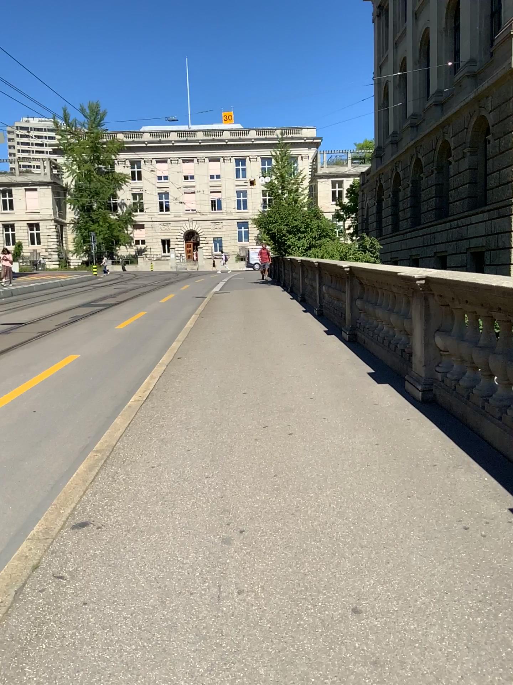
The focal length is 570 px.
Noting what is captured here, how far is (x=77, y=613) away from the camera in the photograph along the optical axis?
2.23m

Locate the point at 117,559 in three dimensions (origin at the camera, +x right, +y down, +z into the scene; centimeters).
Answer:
(-64, 99, 259)

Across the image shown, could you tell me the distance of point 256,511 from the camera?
299 cm

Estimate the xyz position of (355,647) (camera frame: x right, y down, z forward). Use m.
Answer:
(0.33, 1.04, 1.94)

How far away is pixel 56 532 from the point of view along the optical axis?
9.42 ft

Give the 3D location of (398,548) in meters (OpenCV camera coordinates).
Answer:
(0.62, 0.92, 2.52)

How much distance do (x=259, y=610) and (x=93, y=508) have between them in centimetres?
127

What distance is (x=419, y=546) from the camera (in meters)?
2.53

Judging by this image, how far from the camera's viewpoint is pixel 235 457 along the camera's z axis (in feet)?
11.9

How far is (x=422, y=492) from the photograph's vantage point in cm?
304

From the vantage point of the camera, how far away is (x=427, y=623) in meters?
2.03

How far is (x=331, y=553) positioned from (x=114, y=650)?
38.9 inches

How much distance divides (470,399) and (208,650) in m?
2.68

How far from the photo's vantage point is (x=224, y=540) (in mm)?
2705

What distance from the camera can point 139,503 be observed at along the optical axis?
3107 mm
